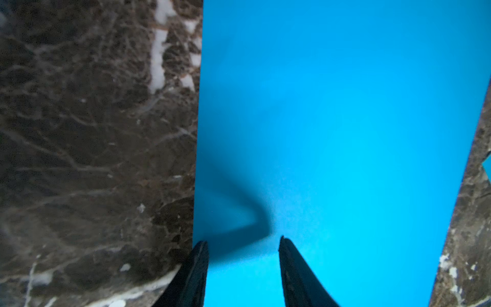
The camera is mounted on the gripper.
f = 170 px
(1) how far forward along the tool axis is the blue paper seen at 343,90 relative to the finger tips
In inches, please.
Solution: 1.4 inches
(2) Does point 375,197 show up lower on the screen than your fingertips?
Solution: no
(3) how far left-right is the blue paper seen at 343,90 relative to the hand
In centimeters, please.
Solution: 5.6 centimeters right
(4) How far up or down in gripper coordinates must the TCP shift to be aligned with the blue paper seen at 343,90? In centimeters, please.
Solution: 7.3 centimeters up
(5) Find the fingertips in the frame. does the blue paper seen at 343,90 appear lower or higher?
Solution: higher
